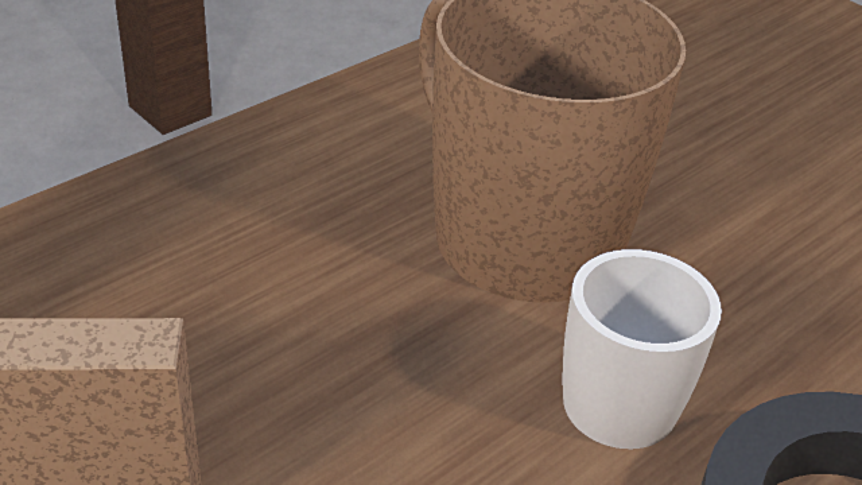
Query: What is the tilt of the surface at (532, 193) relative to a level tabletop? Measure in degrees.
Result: ~87°
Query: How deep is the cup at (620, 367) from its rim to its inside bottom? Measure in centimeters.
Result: ~4.9 cm
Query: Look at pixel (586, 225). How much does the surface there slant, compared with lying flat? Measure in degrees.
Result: ~86°
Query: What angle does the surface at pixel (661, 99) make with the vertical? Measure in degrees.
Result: ~1°
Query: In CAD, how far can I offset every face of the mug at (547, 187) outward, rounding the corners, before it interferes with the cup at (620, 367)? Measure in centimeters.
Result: ~2.8 cm
